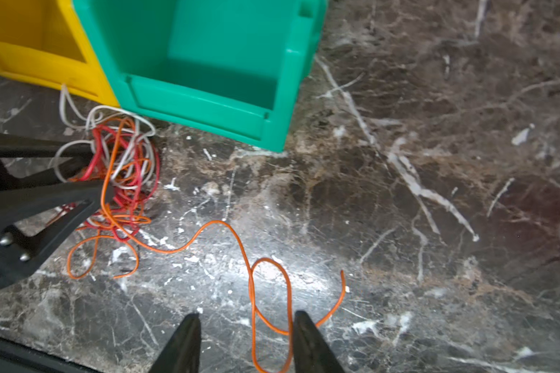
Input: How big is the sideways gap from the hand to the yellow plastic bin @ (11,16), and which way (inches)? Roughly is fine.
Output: About 7 in left.
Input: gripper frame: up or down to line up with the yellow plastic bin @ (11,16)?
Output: Shift up.
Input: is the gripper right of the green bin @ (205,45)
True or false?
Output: true
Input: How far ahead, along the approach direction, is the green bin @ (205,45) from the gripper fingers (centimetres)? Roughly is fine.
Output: 15 cm.
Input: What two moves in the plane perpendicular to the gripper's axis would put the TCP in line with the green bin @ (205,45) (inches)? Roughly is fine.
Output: It's 1 in left and 4 in up.
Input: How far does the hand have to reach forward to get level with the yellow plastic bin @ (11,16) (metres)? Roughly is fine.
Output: Estimated 0.16 m.
